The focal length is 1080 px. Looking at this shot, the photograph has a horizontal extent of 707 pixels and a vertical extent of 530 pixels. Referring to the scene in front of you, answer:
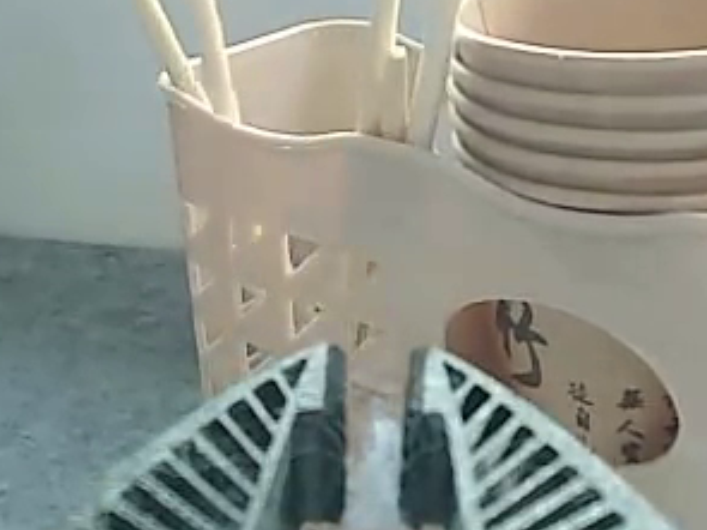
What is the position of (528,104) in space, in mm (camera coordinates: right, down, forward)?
(29, -27, 179)

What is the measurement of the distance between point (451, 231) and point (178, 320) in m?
0.29

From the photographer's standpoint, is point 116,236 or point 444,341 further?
point 116,236

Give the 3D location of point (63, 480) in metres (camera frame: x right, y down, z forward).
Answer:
(-0.097, 0.072, 0.379)

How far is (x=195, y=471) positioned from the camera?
0.11 m

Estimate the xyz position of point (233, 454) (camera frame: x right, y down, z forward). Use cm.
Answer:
(-1.2, 1.9, 11.1)

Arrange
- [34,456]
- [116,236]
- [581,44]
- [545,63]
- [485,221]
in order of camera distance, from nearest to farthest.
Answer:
[545,63]
[485,221]
[581,44]
[34,456]
[116,236]

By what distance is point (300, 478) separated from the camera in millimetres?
114

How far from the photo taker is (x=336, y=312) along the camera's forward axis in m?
0.23

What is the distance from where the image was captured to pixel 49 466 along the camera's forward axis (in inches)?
15.23

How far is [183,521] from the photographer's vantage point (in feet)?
0.33

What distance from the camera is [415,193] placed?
205mm

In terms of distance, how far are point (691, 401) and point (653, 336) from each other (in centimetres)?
1.4

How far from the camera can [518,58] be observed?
0.18 m

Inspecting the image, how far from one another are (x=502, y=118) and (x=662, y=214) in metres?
0.03

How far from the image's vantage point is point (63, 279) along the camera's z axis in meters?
0.52

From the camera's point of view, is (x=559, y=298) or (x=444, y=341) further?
(x=444, y=341)

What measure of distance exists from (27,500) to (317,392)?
0.904 feet

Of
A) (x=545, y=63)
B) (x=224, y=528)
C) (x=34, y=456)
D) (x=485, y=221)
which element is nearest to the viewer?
(x=224, y=528)

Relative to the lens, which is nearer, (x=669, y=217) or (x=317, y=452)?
(x=317, y=452)

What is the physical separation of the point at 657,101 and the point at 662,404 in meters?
0.06

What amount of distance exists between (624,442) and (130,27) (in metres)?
0.36

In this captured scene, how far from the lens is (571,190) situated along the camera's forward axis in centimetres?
18.3
